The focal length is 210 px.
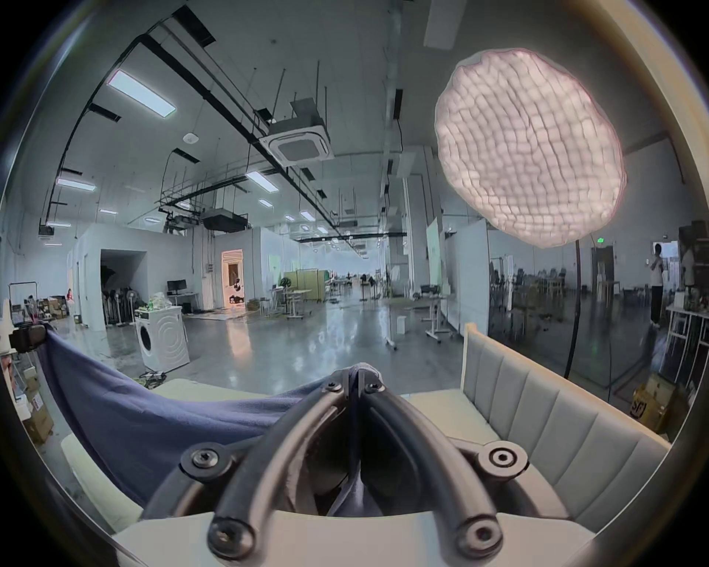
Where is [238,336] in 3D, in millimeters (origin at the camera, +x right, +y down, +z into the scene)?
(-2598, 1174, 4141)

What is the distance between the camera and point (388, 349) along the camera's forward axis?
137.82 inches

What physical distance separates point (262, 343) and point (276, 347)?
0.462m

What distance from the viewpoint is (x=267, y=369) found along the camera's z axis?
2.687 meters

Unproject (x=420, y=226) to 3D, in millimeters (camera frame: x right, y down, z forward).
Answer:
(1941, -1697, 5855)

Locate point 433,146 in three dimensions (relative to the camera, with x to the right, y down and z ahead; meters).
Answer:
(2.160, -3.759, 4.678)

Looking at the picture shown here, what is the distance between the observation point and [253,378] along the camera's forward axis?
7.799ft

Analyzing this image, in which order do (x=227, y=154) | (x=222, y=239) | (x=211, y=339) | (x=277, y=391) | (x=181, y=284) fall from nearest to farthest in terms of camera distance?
(x=277, y=391) → (x=211, y=339) → (x=227, y=154) → (x=181, y=284) → (x=222, y=239)

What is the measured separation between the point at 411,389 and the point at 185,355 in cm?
362.5

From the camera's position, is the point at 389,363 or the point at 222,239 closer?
the point at 389,363

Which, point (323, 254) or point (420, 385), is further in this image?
point (323, 254)

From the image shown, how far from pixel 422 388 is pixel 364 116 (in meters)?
5.373

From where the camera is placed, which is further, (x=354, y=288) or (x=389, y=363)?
(x=354, y=288)

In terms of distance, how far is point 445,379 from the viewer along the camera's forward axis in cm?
224.1

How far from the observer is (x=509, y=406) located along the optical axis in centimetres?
52.1

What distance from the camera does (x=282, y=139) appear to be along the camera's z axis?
2537 millimetres

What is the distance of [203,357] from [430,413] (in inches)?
139.46

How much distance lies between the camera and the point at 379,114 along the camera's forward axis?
3.767m

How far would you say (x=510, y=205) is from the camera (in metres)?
0.690

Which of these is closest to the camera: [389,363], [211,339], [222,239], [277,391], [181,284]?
[277,391]

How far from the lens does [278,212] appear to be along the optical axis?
23.047 feet

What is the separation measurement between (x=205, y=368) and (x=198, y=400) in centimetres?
205.7

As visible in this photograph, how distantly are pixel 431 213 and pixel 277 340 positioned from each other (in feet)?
17.663
